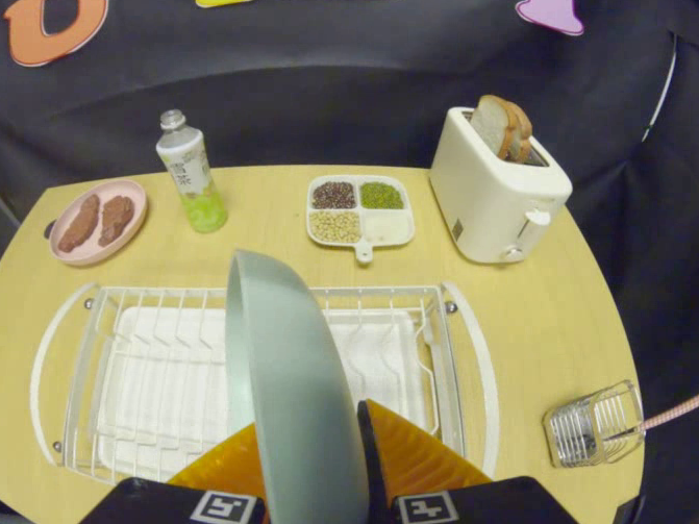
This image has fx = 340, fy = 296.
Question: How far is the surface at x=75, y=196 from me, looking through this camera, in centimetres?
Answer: 57.6 centimetres

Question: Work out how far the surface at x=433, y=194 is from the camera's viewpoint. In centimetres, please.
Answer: 60.9 centimetres

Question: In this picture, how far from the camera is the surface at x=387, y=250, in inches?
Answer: 19.8 inches

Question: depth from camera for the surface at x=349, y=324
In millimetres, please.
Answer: 403 millimetres

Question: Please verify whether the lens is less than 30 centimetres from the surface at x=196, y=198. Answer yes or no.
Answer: no

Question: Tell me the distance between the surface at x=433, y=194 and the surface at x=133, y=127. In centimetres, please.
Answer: 63.0 centimetres

